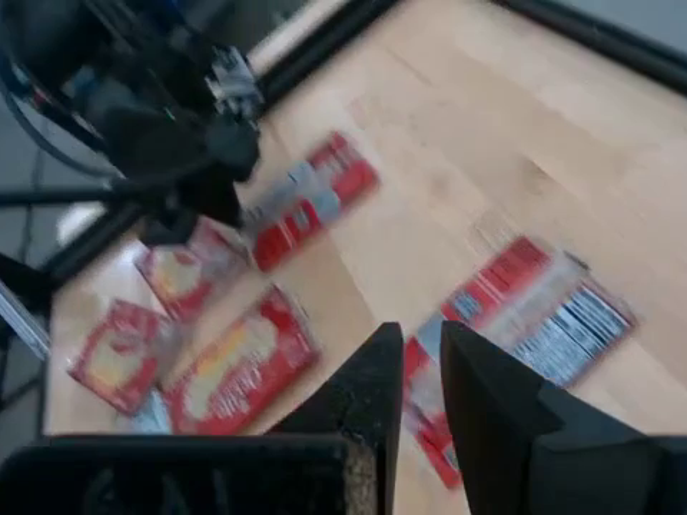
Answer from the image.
### how far between the surface at [581, 49] and the surface at [384, 179]
That's roughly 22.0 centimeters.

### The surface at [159, 338] is how far from the camera?
51.3 centimeters.

### distance from the surface at [430, 349] to the surface at [461, 216]?
approx 12.5 centimeters

### hey which is further back, the surface at [430, 349] or the surface at [234, 288]
The more distant is the surface at [234, 288].

### What's the depth of the surface at [581, 49] in this frame?
The camera is 41.4 centimeters from the surface at [581, 49].

### Where along the depth axis is the surface at [329, 261], counting from the camera?
About 45.5 centimeters.

### Depth reading at the surface at [461, 216]?
Roughly 39.6 centimeters.

